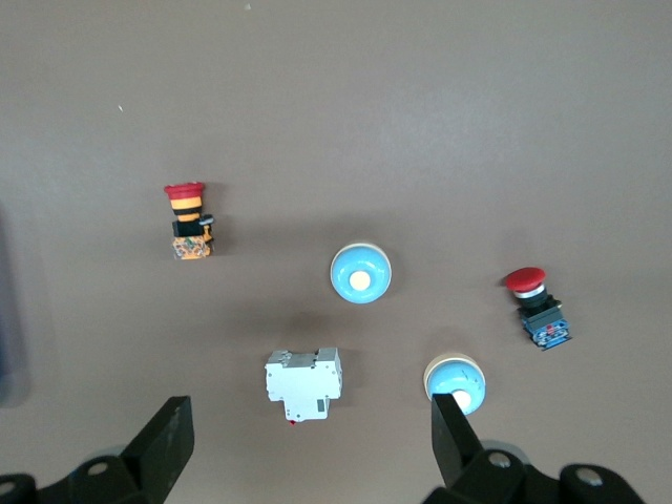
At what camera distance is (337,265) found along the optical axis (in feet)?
1.32

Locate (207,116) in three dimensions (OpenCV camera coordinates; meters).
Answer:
(-0.135, -0.142, 0.416)

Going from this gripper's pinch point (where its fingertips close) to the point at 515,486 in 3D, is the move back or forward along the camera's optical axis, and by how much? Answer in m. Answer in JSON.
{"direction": "back", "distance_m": 0.070}

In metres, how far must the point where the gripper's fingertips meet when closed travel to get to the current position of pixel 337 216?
0.28

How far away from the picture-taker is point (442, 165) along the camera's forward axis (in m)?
0.41

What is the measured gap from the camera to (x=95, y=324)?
46.8 cm

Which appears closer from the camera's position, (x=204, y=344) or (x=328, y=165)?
(x=328, y=165)

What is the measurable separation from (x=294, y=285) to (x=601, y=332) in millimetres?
330

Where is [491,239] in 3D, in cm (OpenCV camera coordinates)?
(15.8, -1.4, 41.8)

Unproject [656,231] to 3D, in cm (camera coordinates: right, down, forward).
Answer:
(31.9, -2.2, 40.3)

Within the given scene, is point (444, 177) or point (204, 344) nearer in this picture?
point (444, 177)

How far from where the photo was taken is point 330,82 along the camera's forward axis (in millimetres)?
401

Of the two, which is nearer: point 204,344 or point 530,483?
point 530,483

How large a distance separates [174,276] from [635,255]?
0.49 metres

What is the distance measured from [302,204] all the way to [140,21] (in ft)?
0.80

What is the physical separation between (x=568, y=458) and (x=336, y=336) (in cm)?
29.7

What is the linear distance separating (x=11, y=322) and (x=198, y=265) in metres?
0.25

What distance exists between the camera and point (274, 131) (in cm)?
41.5

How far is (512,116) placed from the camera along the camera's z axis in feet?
1.29

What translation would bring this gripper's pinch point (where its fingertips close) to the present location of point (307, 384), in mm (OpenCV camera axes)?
(-22, 78, 261)

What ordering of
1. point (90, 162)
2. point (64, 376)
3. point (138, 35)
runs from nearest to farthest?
point (138, 35) → point (90, 162) → point (64, 376)

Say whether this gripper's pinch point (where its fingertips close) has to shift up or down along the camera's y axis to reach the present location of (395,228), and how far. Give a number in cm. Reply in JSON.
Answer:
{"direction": "up", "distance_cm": 8.6}

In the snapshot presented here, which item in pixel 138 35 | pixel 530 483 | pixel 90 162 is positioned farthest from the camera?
pixel 90 162

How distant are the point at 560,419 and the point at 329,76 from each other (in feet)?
1.46

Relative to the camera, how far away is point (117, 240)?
448 millimetres

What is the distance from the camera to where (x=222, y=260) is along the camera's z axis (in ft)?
1.46

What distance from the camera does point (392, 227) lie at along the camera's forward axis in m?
0.42
